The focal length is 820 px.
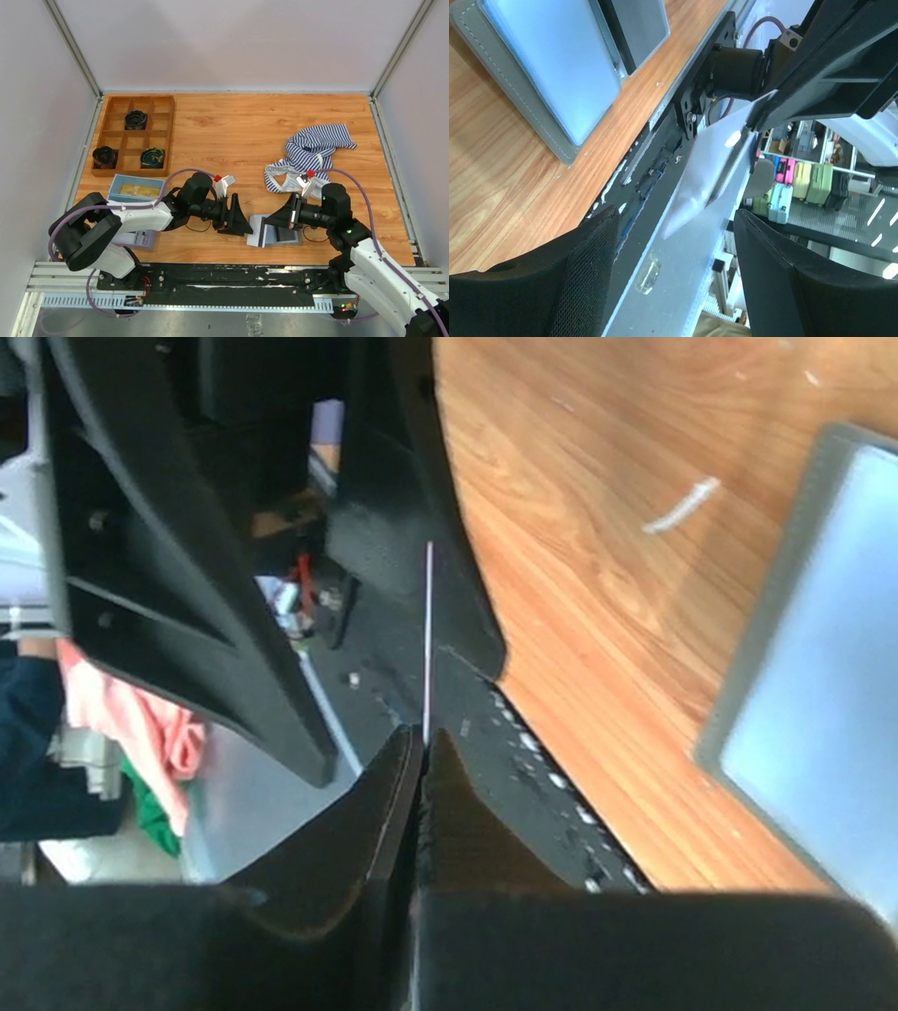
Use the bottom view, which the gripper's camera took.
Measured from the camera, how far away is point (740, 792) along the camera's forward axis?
22.8 cm

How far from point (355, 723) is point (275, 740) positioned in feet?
0.958

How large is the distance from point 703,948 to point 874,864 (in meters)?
0.184

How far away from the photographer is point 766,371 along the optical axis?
0.731 ft

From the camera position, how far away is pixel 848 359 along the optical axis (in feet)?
0.659

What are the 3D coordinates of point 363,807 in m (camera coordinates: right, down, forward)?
(-0.010, 0.016, 0.101)

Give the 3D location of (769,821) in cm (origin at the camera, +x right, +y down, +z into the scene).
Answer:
(8.6, 4.0, 22.0)

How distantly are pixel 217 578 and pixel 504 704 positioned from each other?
0.626 feet

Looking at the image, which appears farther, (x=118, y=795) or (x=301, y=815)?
(x=118, y=795)

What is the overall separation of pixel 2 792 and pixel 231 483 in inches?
52.45

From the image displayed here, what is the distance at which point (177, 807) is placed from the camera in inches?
34.65

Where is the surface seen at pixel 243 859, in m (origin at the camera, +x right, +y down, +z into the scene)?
(-0.180, 0.163, 0.727)

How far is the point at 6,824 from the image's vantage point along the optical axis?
138.8 cm

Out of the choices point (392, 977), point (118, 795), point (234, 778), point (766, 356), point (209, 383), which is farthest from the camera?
point (118, 795)

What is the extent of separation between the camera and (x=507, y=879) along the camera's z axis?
8.0 cm

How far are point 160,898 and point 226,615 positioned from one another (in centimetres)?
15.6

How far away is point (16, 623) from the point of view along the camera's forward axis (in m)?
0.811

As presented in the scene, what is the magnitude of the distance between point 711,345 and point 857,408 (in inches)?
2.23

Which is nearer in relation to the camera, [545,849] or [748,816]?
[748,816]

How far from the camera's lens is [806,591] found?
0.202m

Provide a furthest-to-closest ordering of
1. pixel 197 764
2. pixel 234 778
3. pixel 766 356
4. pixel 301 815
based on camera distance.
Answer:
pixel 197 764 → pixel 234 778 → pixel 301 815 → pixel 766 356

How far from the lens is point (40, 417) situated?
0.168 meters

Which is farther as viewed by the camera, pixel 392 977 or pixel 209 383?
pixel 209 383
